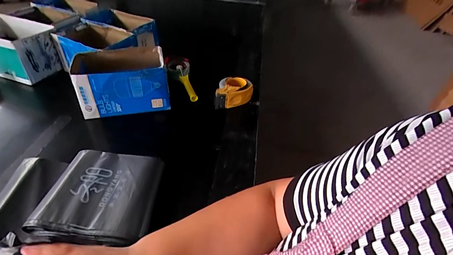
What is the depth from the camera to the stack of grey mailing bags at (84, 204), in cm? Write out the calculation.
Edge pixels: (22, 225), (148, 225)
True size across the line of sight ~ 28.7 cm
Apparent size = 148 - 22 = 126 px
Focal length ~ 270 px
Depth = focal length * true size / apparent size = 270 * 28.7 / 126 = 61.5 cm
